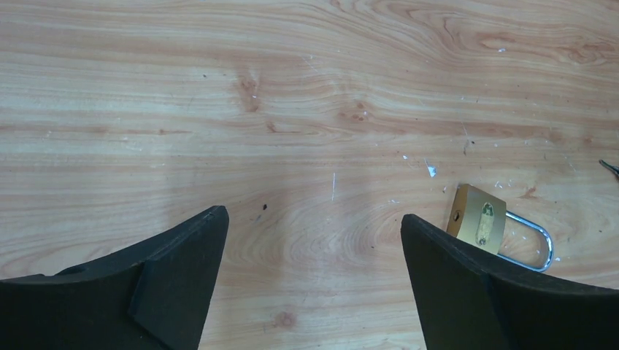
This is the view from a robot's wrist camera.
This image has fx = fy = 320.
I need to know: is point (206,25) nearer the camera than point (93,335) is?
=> no
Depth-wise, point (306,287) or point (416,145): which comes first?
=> point (306,287)
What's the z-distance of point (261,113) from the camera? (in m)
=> approx. 0.239 metres
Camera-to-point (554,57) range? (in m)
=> approx. 0.345 metres
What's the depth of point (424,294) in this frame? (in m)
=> approx. 0.116 metres
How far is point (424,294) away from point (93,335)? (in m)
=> approx. 0.101 metres
